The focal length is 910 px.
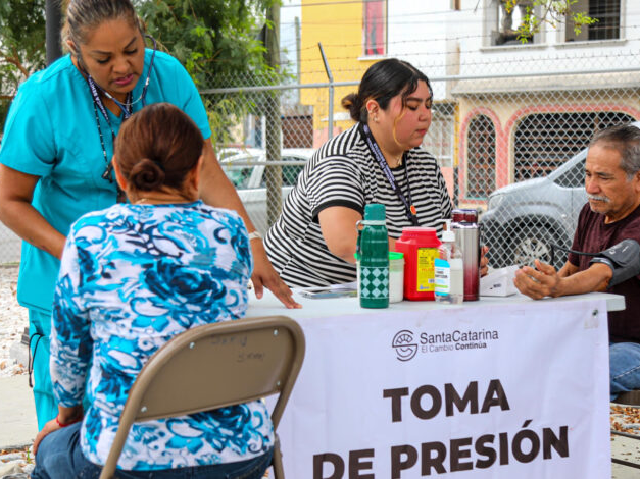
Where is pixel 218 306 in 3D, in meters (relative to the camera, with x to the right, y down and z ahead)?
(-0.23, 0.15, 2.03)

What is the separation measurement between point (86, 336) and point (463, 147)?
50.8ft

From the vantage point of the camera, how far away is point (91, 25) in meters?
2.50

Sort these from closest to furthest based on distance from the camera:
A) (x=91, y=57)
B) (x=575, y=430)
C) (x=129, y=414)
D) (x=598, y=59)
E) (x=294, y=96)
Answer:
(x=129, y=414) < (x=91, y=57) < (x=575, y=430) < (x=294, y=96) < (x=598, y=59)

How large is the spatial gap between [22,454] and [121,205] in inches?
106

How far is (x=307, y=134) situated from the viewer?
23.9 m

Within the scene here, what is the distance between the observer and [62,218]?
2.73 metres

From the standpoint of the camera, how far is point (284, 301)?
2.78 metres

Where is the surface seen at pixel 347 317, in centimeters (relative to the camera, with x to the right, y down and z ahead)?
(8, 23, 266)

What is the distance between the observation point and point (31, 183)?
2636 millimetres

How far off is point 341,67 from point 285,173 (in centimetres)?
1556

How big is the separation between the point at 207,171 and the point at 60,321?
1002mm

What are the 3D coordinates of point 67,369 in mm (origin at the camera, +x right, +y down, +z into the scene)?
(-575, 297, 2083)

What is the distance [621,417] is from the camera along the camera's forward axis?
487 centimetres

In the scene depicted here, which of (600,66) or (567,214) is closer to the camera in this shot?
(567,214)

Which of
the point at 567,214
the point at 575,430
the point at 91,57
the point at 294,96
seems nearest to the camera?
the point at 91,57

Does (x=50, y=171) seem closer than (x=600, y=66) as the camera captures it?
Yes

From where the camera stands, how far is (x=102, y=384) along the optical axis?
198 centimetres

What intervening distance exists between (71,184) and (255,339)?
958 millimetres

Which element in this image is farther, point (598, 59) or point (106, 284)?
point (598, 59)

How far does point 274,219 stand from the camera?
10415mm

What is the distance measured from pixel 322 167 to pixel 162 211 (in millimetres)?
1504

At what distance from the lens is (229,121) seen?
10166 mm
